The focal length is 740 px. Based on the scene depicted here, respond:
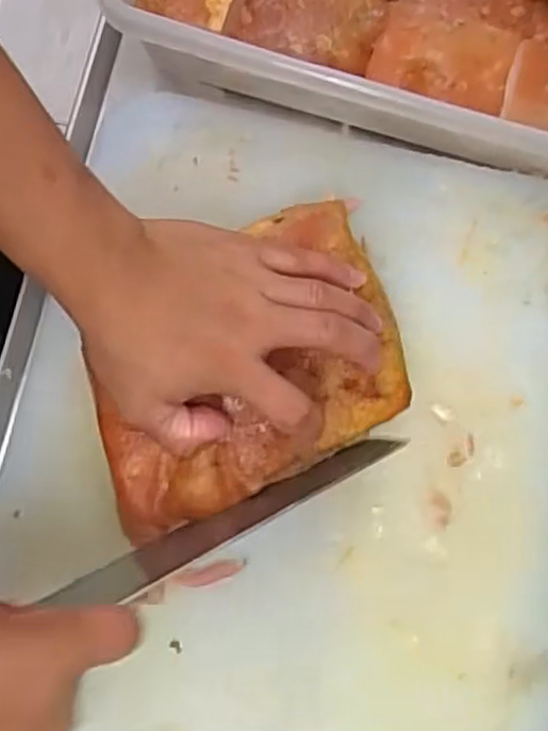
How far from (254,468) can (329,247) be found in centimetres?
12.6

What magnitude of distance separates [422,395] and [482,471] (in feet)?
0.18

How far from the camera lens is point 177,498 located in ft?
1.33

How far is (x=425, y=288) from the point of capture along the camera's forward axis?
1.524ft

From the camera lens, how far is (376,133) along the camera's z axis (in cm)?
48.1

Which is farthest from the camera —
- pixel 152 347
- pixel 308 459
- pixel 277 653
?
pixel 277 653

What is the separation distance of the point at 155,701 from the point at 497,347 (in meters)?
0.28

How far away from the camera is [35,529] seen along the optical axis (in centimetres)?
45.2

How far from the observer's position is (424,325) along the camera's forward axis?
0.46 m

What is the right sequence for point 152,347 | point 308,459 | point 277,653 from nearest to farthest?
point 152,347 < point 308,459 < point 277,653

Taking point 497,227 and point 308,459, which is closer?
point 308,459

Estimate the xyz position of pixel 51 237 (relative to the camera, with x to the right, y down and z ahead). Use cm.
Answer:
(-10.2, -6.0, 33.5)

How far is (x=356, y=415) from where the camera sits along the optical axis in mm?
414

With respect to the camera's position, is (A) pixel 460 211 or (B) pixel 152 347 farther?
(A) pixel 460 211

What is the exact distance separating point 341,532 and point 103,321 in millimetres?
201

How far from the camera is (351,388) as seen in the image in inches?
16.28

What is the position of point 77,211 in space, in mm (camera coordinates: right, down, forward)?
(-94, -75, 344)

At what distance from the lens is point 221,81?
468 millimetres

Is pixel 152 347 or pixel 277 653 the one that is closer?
pixel 152 347

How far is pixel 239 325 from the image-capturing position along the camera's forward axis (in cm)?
36.7

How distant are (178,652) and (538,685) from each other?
0.20 meters

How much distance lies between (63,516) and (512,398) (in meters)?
0.28

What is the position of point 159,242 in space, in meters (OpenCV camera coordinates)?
(-0.059, -0.065, 0.374)
